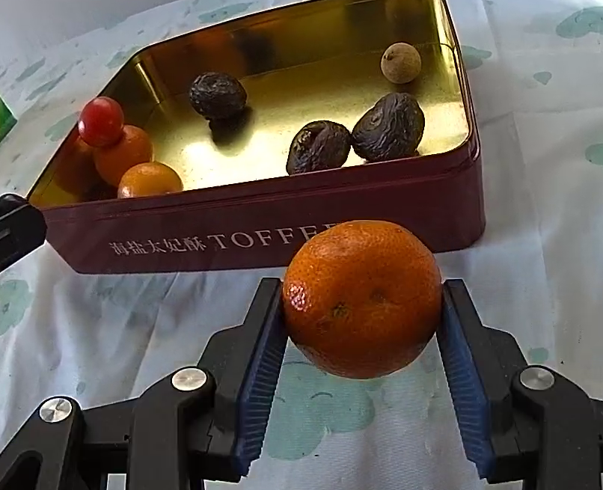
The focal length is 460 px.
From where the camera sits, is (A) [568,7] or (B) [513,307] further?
(A) [568,7]

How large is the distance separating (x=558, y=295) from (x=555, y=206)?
0.045m

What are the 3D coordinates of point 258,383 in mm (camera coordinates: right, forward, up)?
(-9, 90, -28)

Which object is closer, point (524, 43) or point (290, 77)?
point (524, 43)

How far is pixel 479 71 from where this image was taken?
0.824 ft

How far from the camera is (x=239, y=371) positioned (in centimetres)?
8.7

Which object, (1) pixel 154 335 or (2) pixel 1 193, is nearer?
(1) pixel 154 335

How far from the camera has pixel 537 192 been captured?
18.2cm

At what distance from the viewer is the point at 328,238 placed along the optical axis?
113 millimetres

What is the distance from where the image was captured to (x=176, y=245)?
8.12 inches

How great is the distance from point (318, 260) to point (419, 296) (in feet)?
0.083

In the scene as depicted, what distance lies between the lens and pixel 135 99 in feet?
1.063

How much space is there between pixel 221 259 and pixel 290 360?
0.192 feet

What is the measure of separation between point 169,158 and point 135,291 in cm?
10.6

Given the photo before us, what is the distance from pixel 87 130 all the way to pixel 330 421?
0.214 metres

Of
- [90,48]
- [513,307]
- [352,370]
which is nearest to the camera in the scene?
[352,370]

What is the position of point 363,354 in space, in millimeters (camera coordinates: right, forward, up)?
(14, 105, -26)

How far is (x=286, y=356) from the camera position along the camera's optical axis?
0.177m

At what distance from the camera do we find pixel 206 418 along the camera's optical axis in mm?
80

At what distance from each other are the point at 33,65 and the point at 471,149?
754 millimetres

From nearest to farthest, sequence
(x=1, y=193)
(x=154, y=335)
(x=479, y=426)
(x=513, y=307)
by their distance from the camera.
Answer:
(x=479, y=426) → (x=513, y=307) → (x=154, y=335) → (x=1, y=193)

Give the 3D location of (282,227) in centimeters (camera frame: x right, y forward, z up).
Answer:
(-0.8, 18.3, 0.7)

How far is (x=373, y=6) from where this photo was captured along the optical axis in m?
0.268
